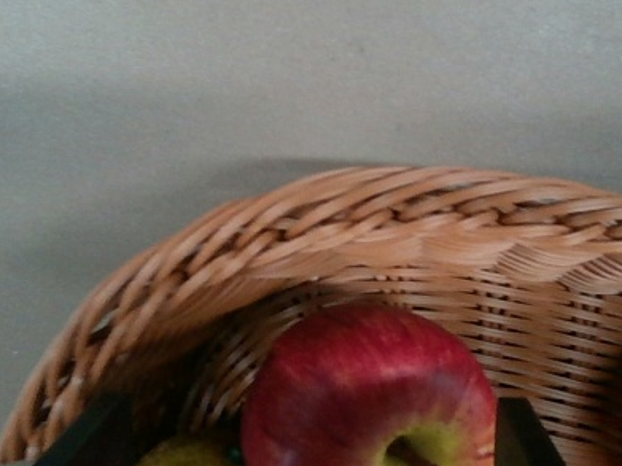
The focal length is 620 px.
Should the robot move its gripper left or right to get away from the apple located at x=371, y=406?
left

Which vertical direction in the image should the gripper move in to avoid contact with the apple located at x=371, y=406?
down

